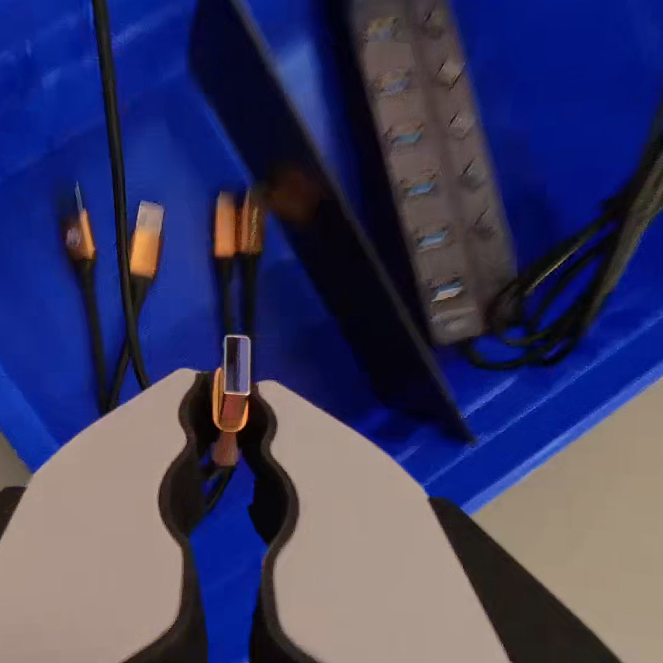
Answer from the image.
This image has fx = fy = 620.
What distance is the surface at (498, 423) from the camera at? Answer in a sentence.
The surface at (498, 423) has a depth from the camera of 26.2 centimeters.
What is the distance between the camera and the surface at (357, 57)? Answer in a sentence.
Looking through the camera, the surface at (357, 57) is about 29.4 centimeters away.
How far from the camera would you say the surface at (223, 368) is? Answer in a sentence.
In camera coordinates, the surface at (223, 368) has a depth of 11.7 centimeters.
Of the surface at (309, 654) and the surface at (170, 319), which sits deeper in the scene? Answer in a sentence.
Measured from the camera, the farther of the surface at (309, 654) and the surface at (170, 319) is the surface at (170, 319).
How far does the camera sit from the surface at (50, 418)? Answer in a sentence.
From the look of it, the surface at (50, 418) is 26.4 centimeters from the camera.
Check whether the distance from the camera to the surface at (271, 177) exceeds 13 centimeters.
Yes
